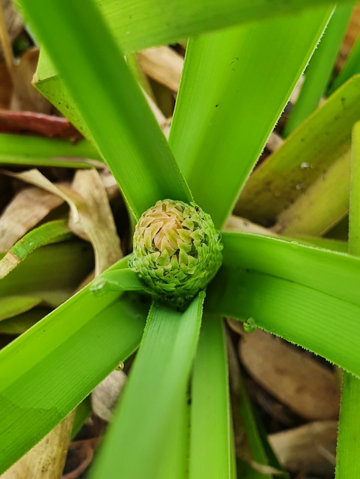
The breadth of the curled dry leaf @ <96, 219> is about 2.5 centimeters.
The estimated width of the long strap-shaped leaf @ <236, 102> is 4.8 centimeters.
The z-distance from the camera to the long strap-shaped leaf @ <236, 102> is 24.6 centimeters.
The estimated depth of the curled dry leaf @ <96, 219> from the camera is 29.3 centimeters.
